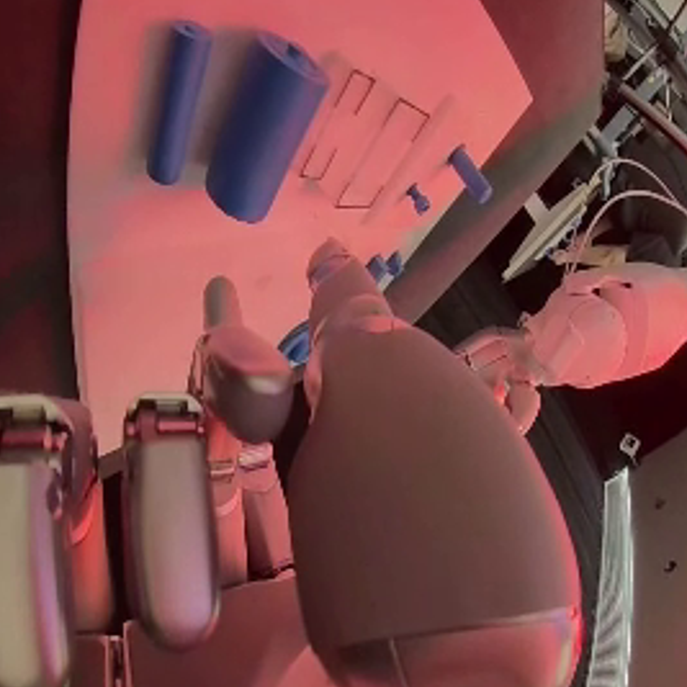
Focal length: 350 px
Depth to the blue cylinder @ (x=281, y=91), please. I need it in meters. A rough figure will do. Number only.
0.11

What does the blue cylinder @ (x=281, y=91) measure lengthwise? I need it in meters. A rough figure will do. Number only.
0.06

